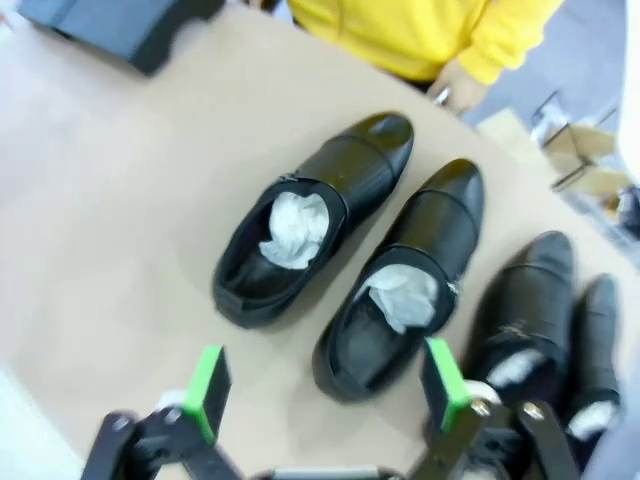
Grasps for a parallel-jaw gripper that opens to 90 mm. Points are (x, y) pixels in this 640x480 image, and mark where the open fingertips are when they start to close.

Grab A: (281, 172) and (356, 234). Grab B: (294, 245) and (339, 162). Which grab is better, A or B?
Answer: A

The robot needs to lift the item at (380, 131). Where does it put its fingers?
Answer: [[265, 183], [348, 245]]

